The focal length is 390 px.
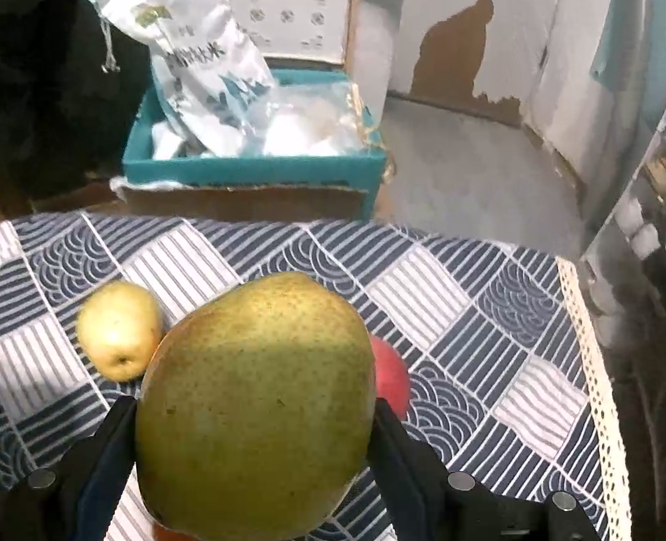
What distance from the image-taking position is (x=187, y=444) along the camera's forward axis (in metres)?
0.075

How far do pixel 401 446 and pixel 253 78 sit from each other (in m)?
0.602

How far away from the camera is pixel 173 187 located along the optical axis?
454 mm

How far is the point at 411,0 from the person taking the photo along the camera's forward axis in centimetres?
120.2

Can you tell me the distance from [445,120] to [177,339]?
1.610 m

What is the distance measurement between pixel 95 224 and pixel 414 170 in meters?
1.025

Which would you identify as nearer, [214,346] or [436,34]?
[214,346]

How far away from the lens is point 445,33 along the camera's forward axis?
4.269ft

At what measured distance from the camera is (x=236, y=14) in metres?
0.561

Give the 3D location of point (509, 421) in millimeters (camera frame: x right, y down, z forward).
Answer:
(148, 114, 271)

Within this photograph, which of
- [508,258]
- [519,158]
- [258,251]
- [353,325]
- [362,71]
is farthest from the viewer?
[519,158]

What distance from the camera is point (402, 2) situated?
0.841 metres

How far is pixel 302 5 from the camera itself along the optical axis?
1.856 ft

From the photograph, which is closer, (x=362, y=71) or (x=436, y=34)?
(x=362, y=71)

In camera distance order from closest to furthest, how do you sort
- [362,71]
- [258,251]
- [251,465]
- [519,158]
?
[251,465]
[258,251]
[362,71]
[519,158]

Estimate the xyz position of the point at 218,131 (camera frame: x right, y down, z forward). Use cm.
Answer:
(-15.1, -19.7, 49.9)

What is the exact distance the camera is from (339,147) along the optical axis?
505mm

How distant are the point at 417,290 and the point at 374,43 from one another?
33.77 inches

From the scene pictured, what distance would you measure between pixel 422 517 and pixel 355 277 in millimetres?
266

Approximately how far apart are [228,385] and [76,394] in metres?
0.228

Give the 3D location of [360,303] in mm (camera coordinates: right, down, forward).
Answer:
(23, 27, 318)

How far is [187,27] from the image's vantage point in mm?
450

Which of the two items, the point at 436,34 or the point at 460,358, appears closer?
the point at 460,358
